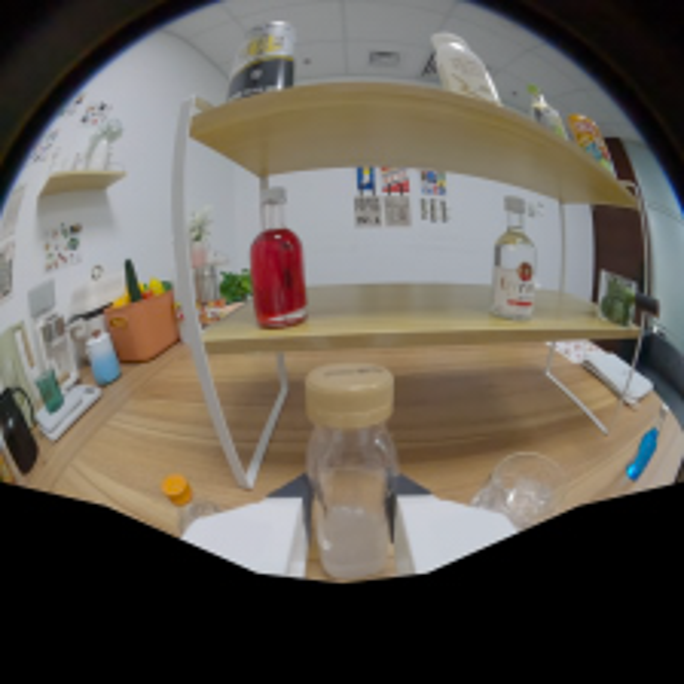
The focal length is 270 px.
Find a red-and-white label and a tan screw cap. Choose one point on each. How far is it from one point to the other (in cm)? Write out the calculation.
Red-and-white label: pixel (517, 276), depth ≈ 16.2 cm
Tan screw cap: pixel (349, 395), depth ≈ 8.4 cm
Difference across the image ≈ 14.4 cm
Depth difference = 16.2 − 8.4 = 7.8 cm
Total distance = √(difference across the image² + depth difference²) = √(14.4² + 7.8²) = 16.4 cm
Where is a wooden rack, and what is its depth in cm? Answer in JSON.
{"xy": [398, 312], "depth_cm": 20.4}
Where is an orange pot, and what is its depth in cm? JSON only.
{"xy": [141, 325], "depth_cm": 49.6}
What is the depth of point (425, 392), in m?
0.386
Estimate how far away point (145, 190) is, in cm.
77.7
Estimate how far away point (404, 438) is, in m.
0.295
